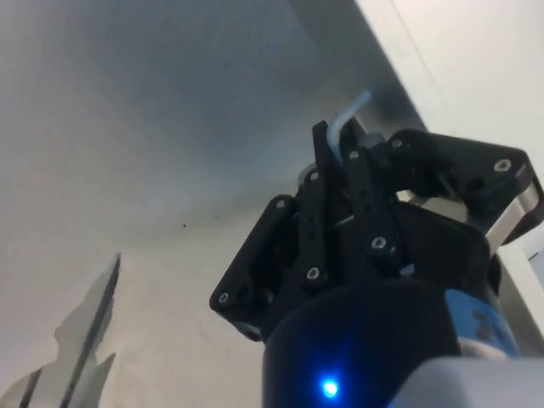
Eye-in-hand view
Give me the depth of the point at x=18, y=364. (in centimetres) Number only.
52.9
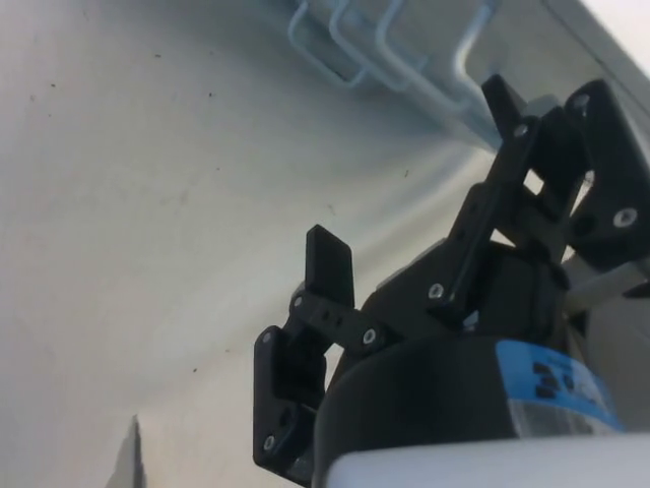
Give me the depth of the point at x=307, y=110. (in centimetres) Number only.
51.3
